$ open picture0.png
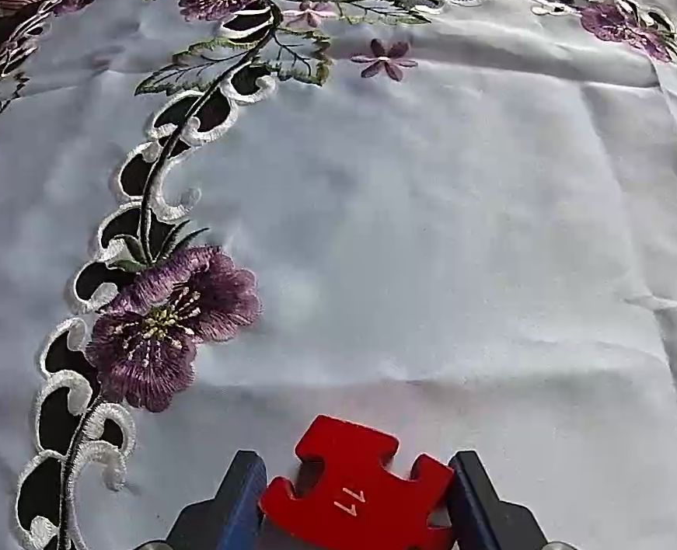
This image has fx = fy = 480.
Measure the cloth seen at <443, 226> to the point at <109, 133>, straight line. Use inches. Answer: around 6.0 in
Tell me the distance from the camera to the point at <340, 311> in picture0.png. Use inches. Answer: around 5.7 in
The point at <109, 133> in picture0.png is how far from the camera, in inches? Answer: around 7.6 in
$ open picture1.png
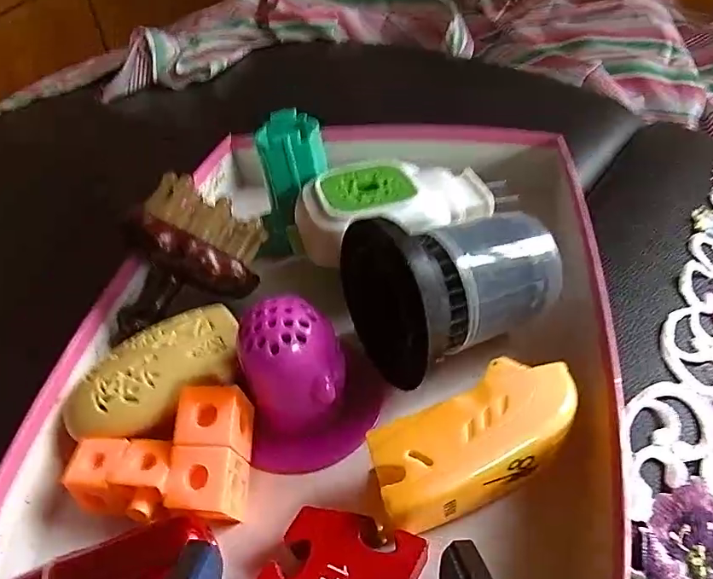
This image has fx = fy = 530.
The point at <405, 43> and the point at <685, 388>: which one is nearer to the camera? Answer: the point at <685, 388>
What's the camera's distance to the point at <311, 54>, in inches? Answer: around 20.8 in
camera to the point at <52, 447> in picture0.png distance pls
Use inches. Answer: around 5.0 in
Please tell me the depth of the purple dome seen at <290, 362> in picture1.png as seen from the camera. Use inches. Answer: around 5.9 in
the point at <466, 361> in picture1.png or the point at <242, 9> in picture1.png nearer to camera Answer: the point at <466, 361> in picture1.png
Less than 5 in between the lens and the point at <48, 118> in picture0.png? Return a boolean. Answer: false
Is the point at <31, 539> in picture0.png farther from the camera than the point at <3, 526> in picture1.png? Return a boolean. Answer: false
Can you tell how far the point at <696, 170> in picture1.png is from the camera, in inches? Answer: around 11.7 in
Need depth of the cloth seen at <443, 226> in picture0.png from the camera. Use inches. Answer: around 6.2 in
